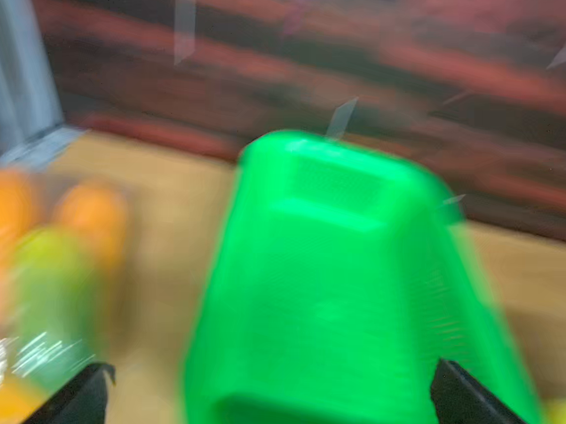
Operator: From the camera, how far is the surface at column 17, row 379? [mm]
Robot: 219 mm
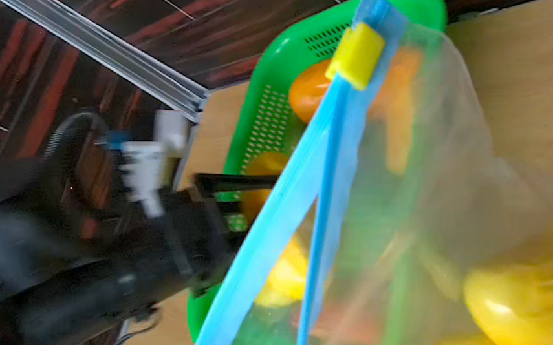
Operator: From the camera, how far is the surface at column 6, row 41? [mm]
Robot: 711 mm
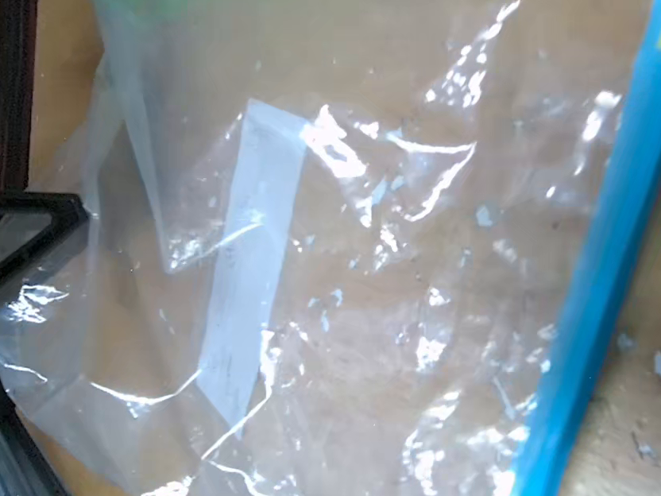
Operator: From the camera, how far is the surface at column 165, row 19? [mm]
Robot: 314 mm
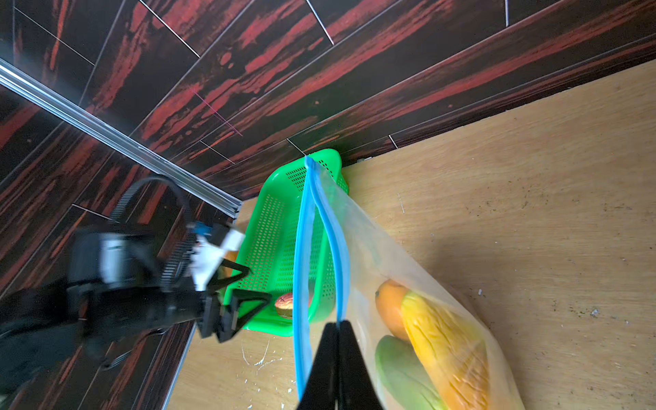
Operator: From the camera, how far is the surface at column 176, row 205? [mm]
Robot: 787 mm
